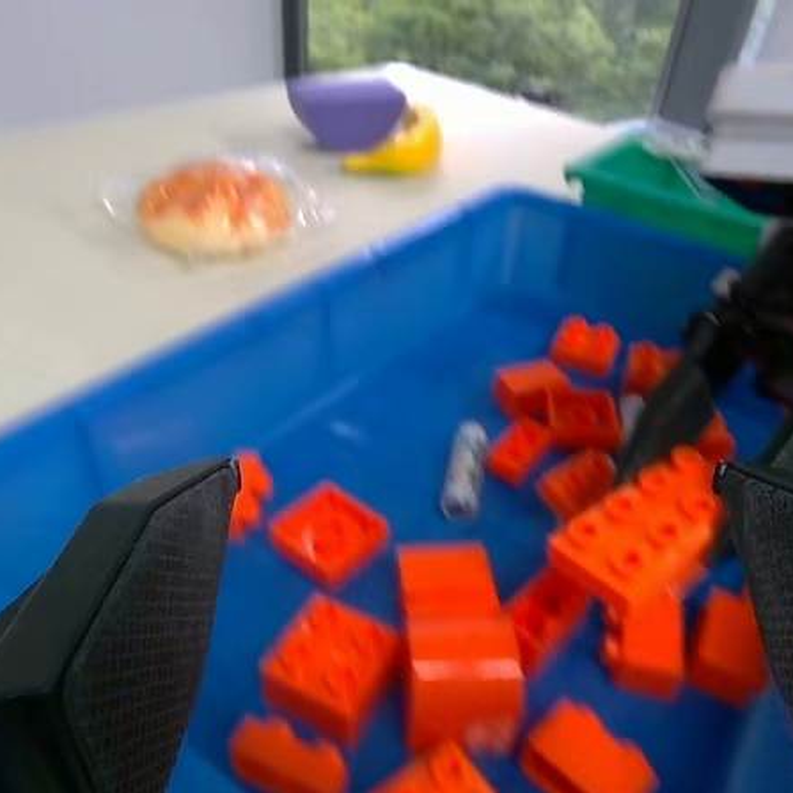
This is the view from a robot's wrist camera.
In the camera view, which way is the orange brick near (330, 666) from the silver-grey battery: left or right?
Left
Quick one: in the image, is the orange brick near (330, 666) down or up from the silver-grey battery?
Down
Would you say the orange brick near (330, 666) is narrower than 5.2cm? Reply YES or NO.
YES
